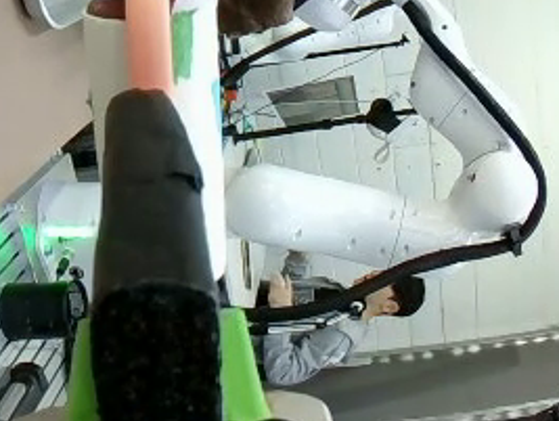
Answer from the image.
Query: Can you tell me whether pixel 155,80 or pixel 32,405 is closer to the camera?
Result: Pixel 155,80.
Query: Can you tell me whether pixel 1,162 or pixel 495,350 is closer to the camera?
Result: Pixel 1,162.
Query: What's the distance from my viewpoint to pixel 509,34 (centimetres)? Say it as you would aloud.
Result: Three hundred eighty-eight centimetres.
